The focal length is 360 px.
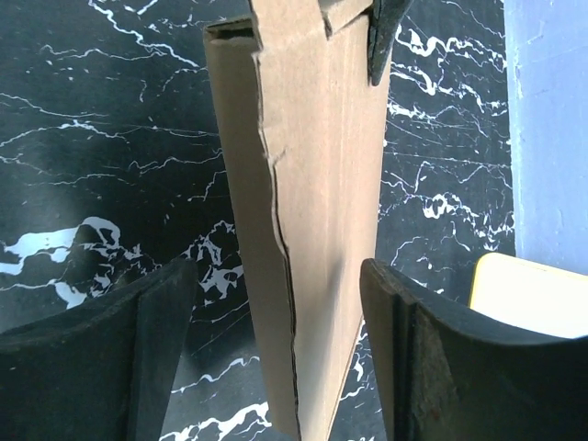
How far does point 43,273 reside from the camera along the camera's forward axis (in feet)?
0.60

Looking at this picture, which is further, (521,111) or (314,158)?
(521,111)

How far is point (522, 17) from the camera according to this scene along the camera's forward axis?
1.580ft

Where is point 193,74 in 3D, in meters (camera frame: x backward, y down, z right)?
(-0.232, -0.096, -0.065)

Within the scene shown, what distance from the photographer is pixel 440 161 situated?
387 millimetres

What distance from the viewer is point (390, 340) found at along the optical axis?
0.362 ft

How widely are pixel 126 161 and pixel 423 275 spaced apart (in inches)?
11.42

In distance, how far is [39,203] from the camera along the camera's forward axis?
0.18 meters

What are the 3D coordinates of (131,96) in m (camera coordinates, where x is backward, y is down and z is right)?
(-0.210, -0.075, -0.095)

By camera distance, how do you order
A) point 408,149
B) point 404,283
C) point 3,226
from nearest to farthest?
point 404,283 < point 3,226 < point 408,149

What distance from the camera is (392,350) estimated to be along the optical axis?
109 mm

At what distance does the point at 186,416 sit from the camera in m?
0.22

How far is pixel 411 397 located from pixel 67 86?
217 millimetres

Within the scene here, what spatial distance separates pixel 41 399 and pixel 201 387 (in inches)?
7.31

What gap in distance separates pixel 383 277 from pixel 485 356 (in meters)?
0.06

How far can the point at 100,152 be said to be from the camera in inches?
7.89

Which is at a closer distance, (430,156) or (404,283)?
(404,283)

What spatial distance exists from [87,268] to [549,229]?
0.53 m

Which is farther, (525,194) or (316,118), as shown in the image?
(525,194)

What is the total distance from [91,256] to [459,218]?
1.198 ft

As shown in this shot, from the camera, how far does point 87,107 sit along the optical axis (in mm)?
197

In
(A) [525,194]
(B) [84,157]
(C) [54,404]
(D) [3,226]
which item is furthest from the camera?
(A) [525,194]

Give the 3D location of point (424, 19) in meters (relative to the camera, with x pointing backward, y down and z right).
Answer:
(-0.376, -0.214, 0.136)
